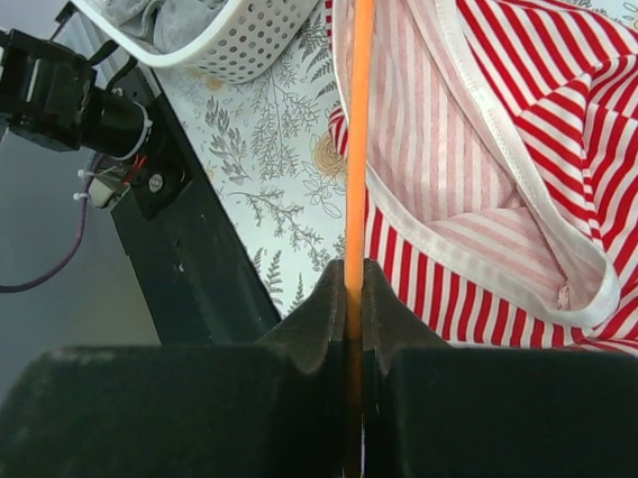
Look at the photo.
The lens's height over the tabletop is 286 mm.
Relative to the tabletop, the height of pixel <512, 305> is 63 mm.
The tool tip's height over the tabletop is 155 mm.
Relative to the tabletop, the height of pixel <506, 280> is 65 mm.
